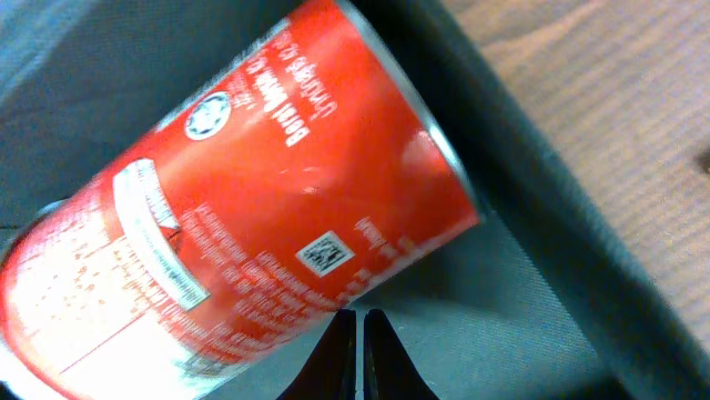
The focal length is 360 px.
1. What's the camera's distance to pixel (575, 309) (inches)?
It's 4.7 in away.
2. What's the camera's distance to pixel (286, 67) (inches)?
It's 2.8 in away.
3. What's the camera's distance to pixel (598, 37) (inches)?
It's 4.6 in away.
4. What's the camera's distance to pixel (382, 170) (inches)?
It's 2.7 in away.
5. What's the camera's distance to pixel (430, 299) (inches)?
It's 4.9 in away.
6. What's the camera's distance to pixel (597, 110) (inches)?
It's 4.6 in away.
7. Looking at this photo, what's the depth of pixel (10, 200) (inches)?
Somewhere near 5.8 in.
